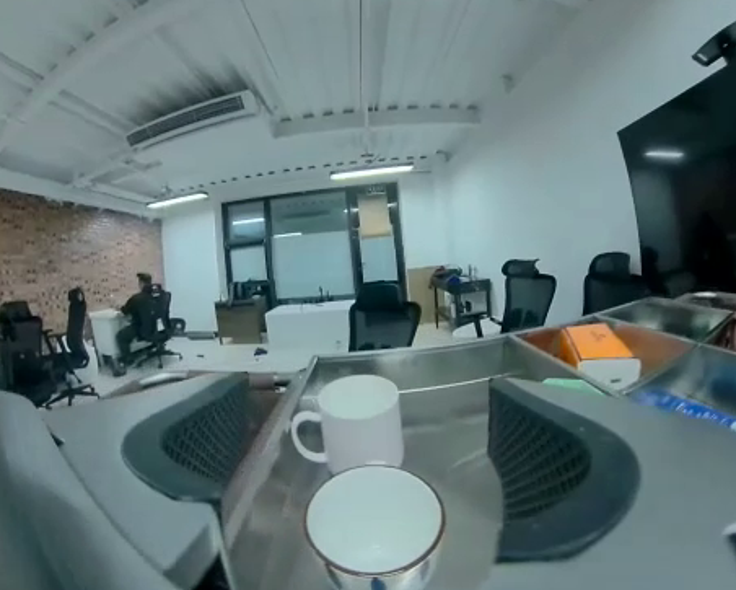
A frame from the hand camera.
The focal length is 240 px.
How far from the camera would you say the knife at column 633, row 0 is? No knife visible.
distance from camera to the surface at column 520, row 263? 1.74 meters.
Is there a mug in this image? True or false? True.
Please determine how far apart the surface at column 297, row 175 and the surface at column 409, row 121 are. 2.42 meters.
